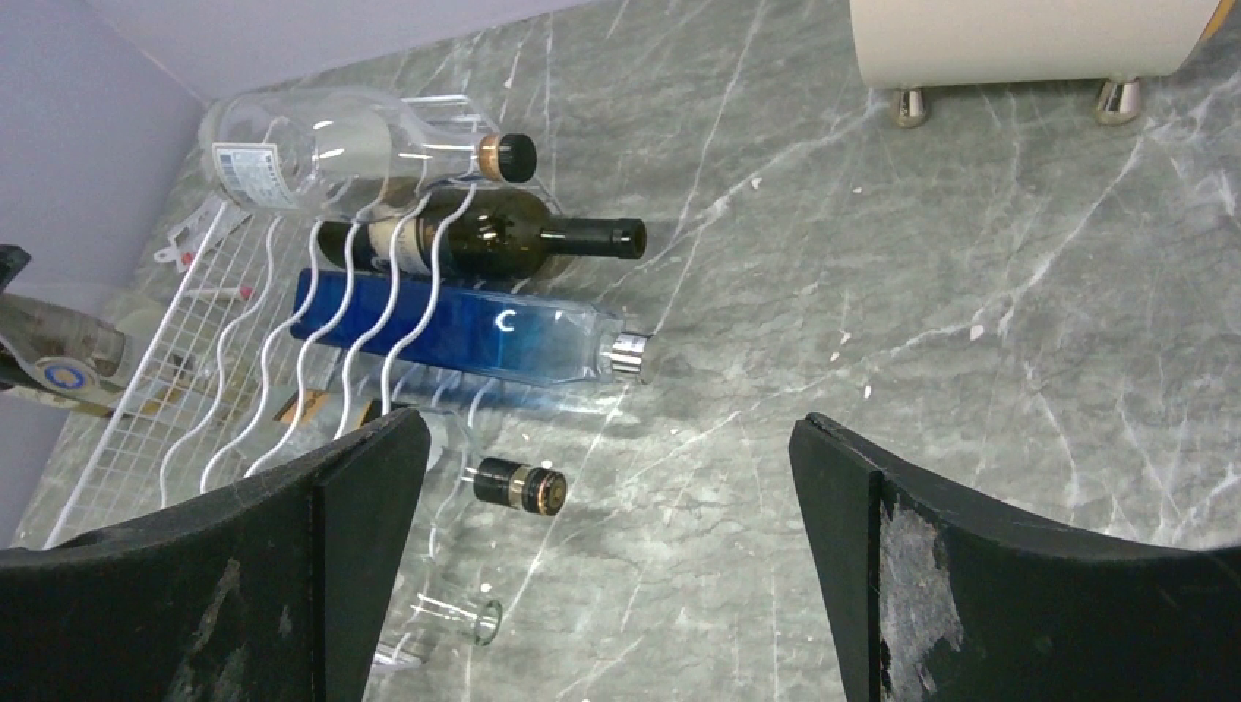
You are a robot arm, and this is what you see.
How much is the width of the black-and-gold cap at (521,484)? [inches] Approximately 1.1 inches
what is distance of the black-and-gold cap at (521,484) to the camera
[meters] Approximately 0.400 meters
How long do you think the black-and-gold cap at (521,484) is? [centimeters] Approximately 6.2 centimeters
